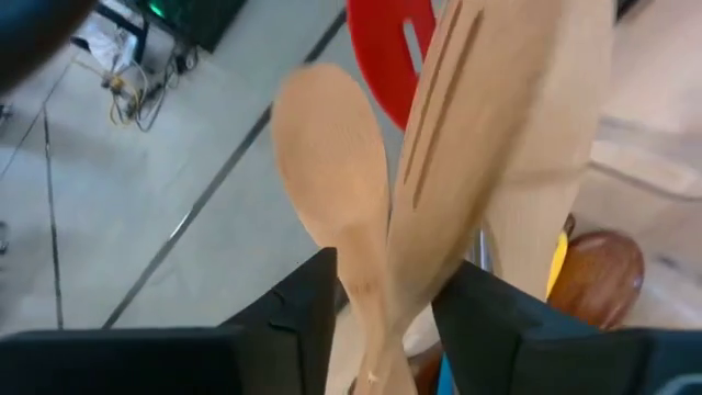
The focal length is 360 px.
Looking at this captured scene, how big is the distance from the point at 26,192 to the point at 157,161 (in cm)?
260.2

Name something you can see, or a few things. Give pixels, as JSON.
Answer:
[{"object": "wooden spoon", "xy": [328, 188]}, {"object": "red spatula", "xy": [383, 55]}, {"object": "slotted wooden spatula", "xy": [495, 143]}]

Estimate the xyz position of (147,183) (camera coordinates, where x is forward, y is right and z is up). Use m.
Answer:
(2.396, -1.399, 0.116)

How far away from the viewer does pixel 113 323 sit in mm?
2202

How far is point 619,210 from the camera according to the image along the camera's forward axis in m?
0.196

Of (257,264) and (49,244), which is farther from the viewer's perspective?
(49,244)

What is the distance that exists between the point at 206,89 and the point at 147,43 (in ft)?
3.618

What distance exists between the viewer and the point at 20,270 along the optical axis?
3.362m

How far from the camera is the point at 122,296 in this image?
7.302 feet

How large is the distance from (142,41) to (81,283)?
1.906 meters

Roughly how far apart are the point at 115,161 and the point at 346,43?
2206 mm

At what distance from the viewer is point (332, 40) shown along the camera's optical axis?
66.86 inches

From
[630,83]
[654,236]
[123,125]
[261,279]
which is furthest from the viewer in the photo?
[123,125]

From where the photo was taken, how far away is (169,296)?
193.4 centimetres

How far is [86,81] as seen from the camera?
346.0 cm

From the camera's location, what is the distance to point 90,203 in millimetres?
2848

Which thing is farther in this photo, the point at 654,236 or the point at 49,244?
the point at 49,244

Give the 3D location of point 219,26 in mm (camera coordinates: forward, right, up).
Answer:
(2313, -877, 1142)
